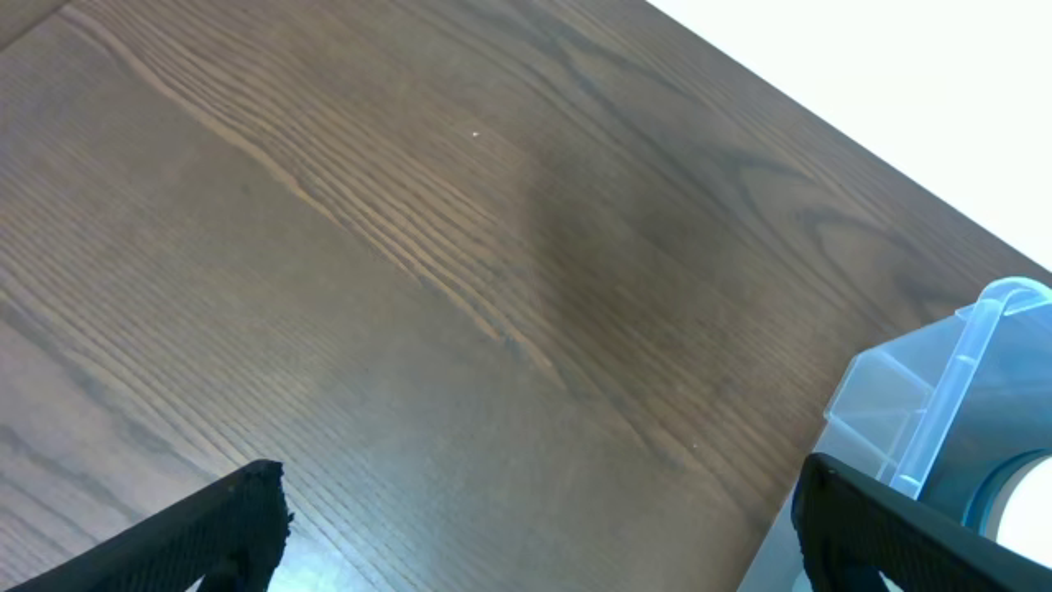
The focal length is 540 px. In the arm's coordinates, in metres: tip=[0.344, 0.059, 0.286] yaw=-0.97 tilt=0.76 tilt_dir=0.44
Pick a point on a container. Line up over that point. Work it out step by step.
Container: pixel (950, 383)
Where the gripper would land: (463, 464)
Gap right in the image ≈ 0.258 m
Gap up in the image ≈ 0.044 m
Image right, in the arm's axes = (cos(yaw), sin(yaw)) = (cos(-0.97), sin(-0.97)) = (0.565, -0.825)
Image up, in the arm's axes = (-sin(yaw), cos(yaw)) = (0.825, 0.565)
Move = gap right · image right + gap up · image up = 0.258 · (0.565, -0.825) + 0.044 · (0.825, 0.565) = (0.182, -0.188) m
Target = tip + move = (0.344, 0.059) + (0.182, -0.188) = (0.526, -0.129) m
Distance to move = √(0.182² + (-0.188)²) = 0.262 m
Lined up before moving (within 0.02 m)? 0.262 ≥ 0.02, so no
